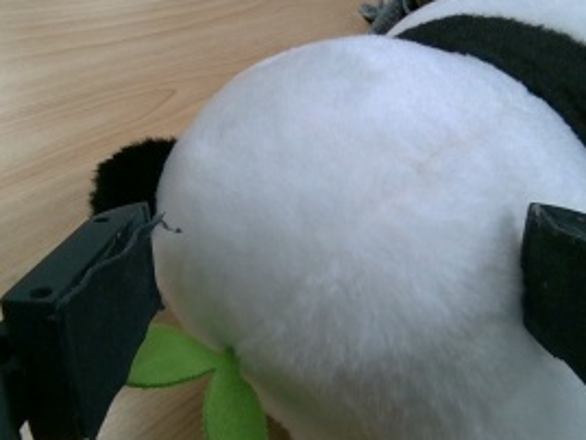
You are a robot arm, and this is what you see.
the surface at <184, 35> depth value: 30 cm
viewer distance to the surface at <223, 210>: 12 cm
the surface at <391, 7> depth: 38 cm
